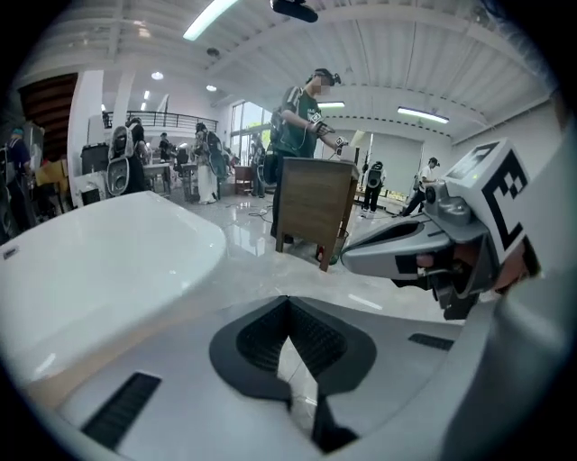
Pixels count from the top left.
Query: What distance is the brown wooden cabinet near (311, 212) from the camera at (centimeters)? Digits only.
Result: 89.5
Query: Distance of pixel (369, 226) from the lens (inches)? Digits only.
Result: 84.3
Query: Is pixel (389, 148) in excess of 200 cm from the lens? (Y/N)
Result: Y
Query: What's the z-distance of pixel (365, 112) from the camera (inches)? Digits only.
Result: 121.6
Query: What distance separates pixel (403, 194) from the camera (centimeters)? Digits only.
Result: 371.9
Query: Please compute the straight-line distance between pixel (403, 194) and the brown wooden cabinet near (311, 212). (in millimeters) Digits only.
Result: 4817
